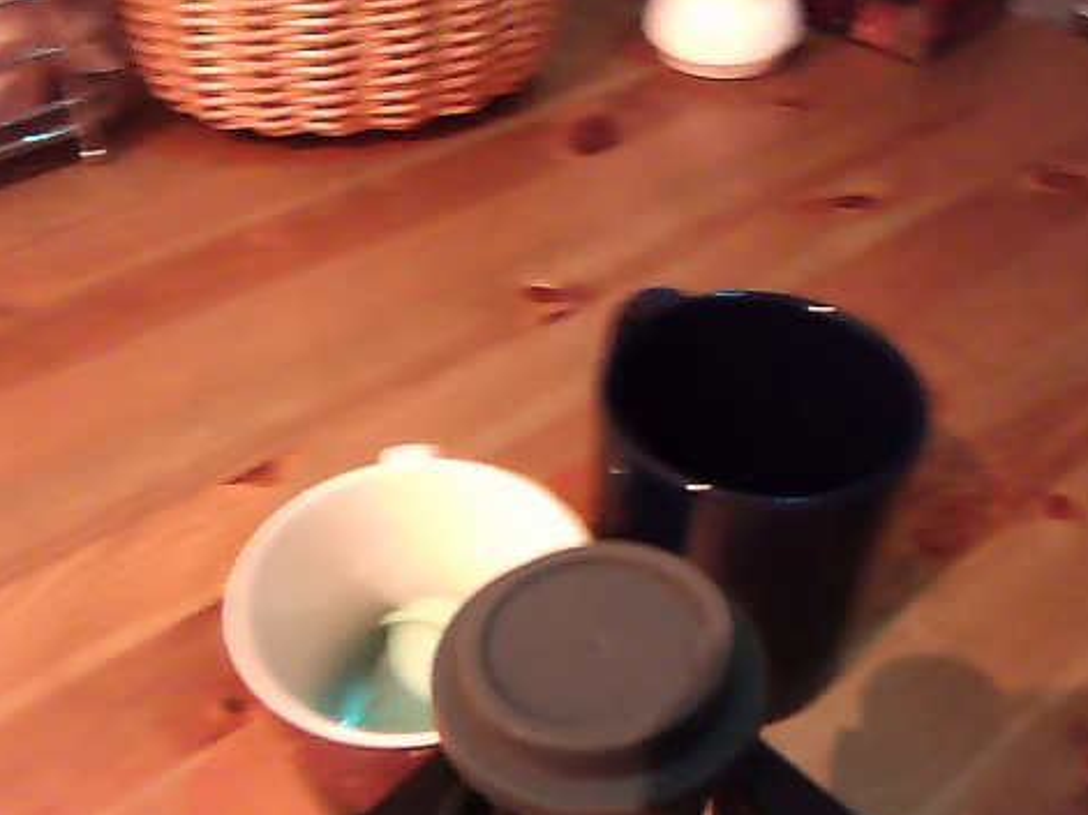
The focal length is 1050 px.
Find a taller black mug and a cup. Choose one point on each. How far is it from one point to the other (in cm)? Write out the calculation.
Taller black mug: pixel (763, 419), depth ~ 31.1 cm
Cup: pixel (347, 585), depth ~ 27.8 cm
Gap across the image ~ 12.6 cm
Depth gap = 31.1 - 27.8 = 3.3 cm
Straight-line distance = sqrt(gap across the image**2 + depth gap**2) = sqrt(12.6**2 + 3.3**2) = 13.0 cm
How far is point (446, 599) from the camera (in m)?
0.29
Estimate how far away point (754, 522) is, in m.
0.24
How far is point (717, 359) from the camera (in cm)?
29.8
